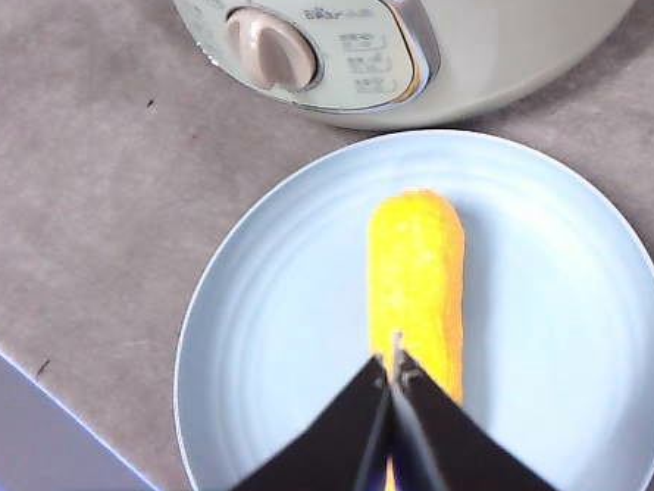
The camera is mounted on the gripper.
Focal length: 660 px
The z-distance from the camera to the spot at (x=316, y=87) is 11.4 inches.
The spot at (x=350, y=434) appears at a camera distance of 3.8 inches.
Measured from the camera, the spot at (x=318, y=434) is 3.8 inches away.
